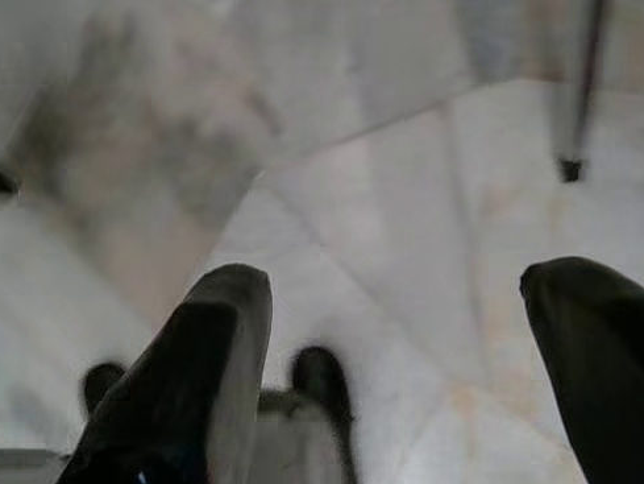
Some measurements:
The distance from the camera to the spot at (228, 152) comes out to 0.70 meters.
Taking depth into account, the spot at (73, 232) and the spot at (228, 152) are 0.24 meters apart.
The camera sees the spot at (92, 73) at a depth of 0.74 meters.
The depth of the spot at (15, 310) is 0.73 meters.
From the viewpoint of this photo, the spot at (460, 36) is 0.68 meters away.
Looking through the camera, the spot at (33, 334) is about 0.72 meters away.
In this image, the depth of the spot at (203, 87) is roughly 0.71 meters.
